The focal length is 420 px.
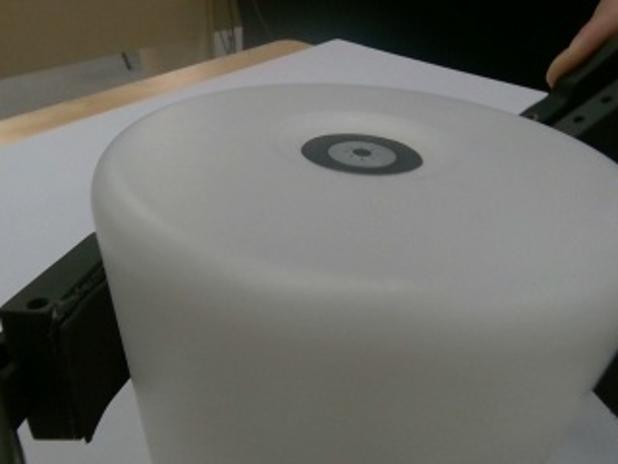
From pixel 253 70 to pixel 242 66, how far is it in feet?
0.23

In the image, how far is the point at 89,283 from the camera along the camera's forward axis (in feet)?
0.24

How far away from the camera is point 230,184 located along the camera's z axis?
0.06 metres

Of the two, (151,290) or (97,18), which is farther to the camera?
(97,18)

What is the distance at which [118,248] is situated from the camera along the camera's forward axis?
0.180 feet

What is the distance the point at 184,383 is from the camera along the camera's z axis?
2.28 inches

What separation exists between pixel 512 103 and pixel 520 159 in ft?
1.36

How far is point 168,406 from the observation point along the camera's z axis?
0.06 metres

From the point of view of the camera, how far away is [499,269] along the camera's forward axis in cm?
5.0

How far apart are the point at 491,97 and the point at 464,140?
0.41 meters

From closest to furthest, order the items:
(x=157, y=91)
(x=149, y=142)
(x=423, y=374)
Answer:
(x=423, y=374), (x=149, y=142), (x=157, y=91)

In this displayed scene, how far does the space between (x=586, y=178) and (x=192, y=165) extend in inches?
2.39

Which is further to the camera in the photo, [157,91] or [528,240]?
[157,91]

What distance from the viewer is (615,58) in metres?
0.14

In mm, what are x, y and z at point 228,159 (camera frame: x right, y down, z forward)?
(-13, -11, 65)

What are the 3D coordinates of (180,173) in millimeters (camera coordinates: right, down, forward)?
(-19, -9, 61)

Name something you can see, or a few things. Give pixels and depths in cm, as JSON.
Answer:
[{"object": "small grey ringed disc", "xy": [362, 153], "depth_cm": 7.0}]

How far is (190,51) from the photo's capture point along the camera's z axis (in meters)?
1.74
